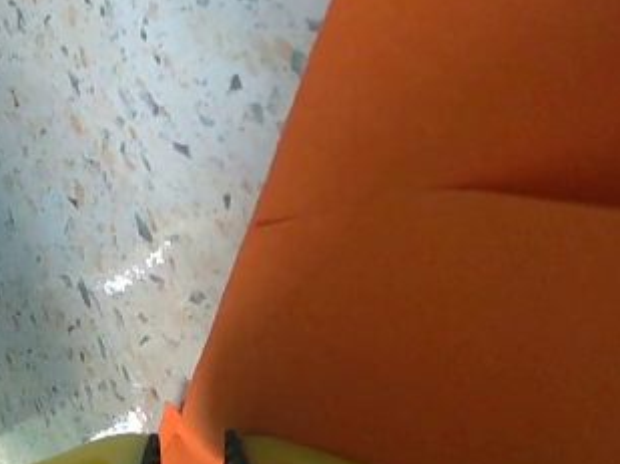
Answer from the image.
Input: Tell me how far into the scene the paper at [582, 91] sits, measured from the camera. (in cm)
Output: 5.6 cm
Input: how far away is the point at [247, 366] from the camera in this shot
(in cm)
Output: 9.1 cm
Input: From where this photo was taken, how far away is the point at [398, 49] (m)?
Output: 0.064 m
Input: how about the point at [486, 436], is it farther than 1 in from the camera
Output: Yes
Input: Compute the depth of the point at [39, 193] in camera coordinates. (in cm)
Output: 12.8 cm
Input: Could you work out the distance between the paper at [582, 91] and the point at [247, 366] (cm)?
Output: 5.0 cm
